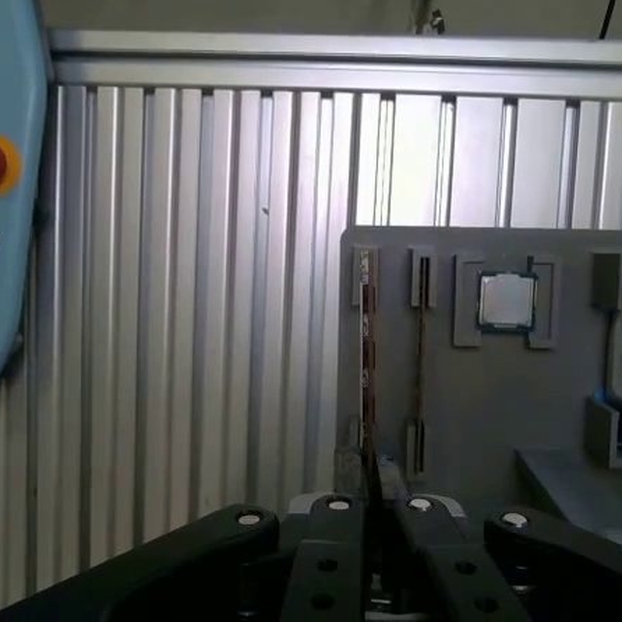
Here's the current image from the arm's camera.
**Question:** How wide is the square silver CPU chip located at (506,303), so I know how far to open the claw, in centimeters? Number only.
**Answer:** 3.3

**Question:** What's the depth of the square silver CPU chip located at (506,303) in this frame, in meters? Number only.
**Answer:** 0.340

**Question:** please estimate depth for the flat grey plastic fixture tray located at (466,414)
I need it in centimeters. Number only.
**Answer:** 35.7

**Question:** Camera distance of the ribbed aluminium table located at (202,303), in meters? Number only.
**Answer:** 0.371

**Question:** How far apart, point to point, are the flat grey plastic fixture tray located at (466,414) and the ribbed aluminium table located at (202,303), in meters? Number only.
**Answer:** 0.189

